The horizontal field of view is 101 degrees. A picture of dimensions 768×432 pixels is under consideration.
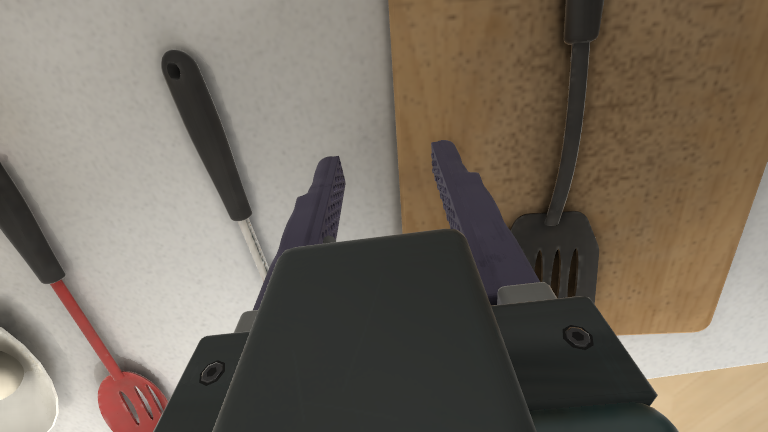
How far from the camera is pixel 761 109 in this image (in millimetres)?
201

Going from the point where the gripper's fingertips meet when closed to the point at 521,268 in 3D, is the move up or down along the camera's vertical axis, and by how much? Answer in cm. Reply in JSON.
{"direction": "down", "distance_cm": 4.2}

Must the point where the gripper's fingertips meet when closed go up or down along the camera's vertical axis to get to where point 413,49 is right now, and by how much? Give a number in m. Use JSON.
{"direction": "up", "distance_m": 0.075}

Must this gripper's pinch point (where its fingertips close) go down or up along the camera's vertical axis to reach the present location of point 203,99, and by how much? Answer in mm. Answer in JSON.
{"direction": "up", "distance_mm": 52}

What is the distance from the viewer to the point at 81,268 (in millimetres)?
284

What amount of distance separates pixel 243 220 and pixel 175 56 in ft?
0.392

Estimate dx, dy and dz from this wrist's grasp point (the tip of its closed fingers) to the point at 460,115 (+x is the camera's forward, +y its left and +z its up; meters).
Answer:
(0.042, -0.049, 0.038)

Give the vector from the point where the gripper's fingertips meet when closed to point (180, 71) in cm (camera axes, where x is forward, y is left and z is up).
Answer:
(4.3, 13.6, 6.8)

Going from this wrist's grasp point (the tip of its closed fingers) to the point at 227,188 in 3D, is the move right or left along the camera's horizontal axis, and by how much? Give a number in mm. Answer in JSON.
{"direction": "left", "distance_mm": 119}

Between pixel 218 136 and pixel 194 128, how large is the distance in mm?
16

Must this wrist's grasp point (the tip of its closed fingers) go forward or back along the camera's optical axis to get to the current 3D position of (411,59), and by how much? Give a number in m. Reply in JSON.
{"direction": "forward", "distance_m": 0.031}

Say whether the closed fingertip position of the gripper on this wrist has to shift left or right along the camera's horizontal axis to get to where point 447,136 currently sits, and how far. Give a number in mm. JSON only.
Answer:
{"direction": "right", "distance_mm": 41}

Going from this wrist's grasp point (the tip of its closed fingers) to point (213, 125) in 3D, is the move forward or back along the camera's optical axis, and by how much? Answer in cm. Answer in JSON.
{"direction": "forward", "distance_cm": 5.6}

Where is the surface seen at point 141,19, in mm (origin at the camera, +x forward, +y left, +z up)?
(213, 163, 132)

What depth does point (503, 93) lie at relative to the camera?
20.2 cm

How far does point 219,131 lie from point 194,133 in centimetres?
1.7

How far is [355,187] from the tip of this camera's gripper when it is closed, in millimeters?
87

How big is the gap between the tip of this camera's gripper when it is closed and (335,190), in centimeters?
3.9

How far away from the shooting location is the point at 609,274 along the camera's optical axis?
246mm

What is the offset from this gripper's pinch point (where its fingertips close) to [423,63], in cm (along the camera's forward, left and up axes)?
(3.1, -2.3, 6.8)
